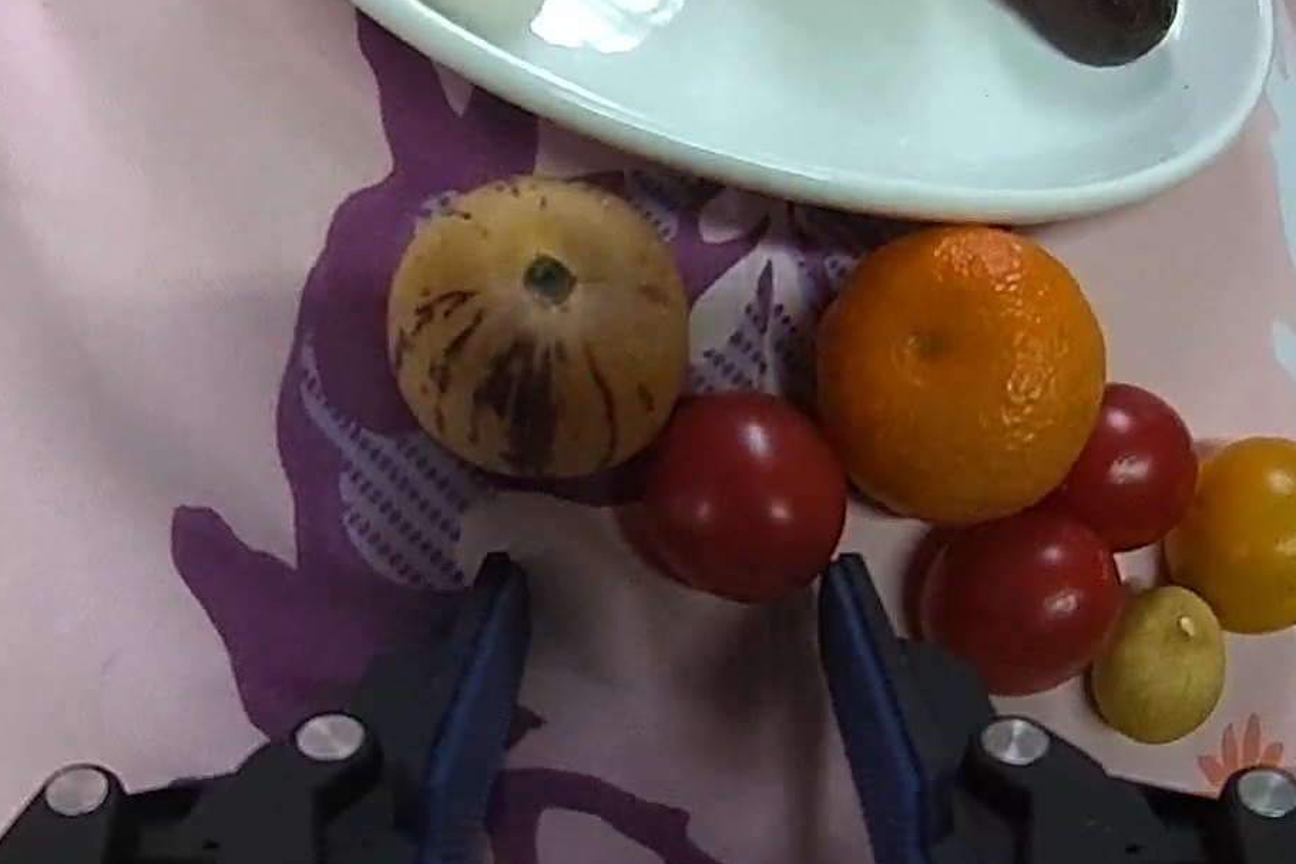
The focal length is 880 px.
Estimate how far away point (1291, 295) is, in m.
0.181
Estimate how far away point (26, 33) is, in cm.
13.4
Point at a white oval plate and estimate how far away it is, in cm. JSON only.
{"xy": [813, 118], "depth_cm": 15.7}
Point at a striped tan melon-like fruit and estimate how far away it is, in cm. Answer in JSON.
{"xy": [539, 346], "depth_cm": 10.6}
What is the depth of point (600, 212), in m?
0.115
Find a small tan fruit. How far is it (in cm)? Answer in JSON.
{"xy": [1162, 662], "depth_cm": 12.4}
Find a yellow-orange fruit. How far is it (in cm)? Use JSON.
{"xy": [1265, 534], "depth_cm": 12.6}
